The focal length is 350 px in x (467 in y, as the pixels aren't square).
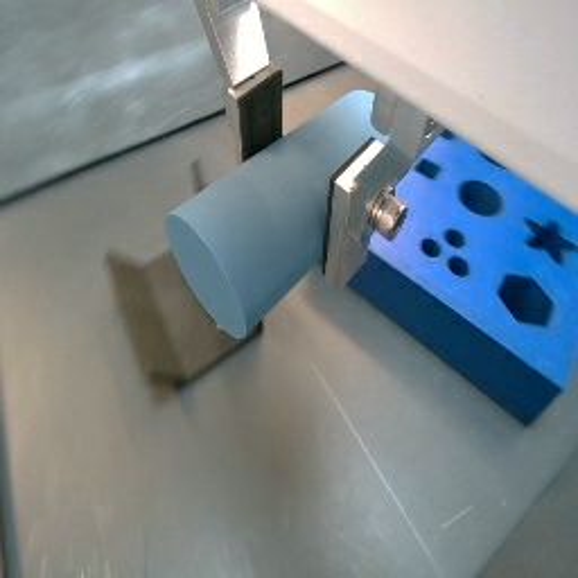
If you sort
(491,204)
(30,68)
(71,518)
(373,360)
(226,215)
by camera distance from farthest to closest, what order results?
(30,68) > (491,204) > (373,360) > (71,518) > (226,215)

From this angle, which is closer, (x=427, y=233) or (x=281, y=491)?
(x=281, y=491)

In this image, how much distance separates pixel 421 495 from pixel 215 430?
0.535 ft

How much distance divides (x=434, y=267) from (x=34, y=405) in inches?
13.98

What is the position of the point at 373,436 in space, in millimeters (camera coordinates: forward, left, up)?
(284, -74, -90)

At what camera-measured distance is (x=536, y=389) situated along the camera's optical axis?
265 mm

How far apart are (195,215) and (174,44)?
0.461 m

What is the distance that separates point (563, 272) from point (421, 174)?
0.465ft

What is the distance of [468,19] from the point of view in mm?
59

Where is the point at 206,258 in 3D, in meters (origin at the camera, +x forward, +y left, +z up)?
(0.113, 0.024, 0.007)

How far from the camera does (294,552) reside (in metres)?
0.244

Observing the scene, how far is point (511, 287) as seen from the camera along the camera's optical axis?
30.9 cm

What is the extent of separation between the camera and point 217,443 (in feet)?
0.926

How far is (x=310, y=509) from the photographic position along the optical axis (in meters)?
0.258

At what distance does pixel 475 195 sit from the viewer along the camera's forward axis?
372 millimetres

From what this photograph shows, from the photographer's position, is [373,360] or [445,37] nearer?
[445,37]

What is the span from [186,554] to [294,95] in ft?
1.568

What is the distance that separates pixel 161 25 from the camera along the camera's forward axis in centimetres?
48.3

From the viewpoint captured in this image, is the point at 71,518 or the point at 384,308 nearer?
the point at 71,518

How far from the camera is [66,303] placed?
351mm

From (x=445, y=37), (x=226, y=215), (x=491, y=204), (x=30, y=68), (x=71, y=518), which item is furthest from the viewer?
(x=30, y=68)

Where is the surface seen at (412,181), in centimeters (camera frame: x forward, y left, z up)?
(36.2, -13.3, 8.3)
